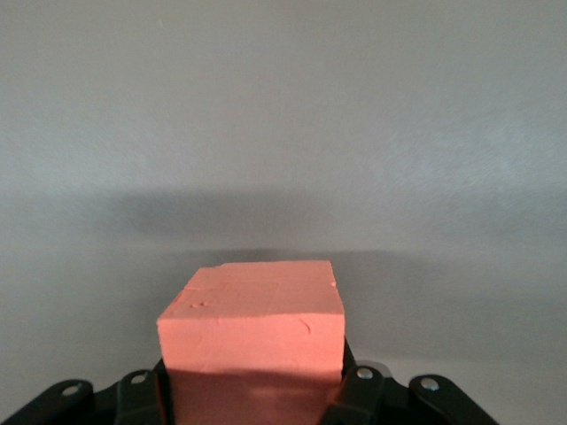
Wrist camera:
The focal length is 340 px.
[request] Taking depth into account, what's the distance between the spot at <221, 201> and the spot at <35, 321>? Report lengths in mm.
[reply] 167 millimetres
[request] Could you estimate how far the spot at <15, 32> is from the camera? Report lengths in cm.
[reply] 23.9 centimetres
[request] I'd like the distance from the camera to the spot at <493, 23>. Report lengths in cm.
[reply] 20.6 centimetres
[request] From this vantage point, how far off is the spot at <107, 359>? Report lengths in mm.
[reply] 247 millimetres
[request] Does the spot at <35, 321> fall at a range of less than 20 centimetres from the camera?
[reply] nope
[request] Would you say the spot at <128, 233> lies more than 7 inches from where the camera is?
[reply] yep
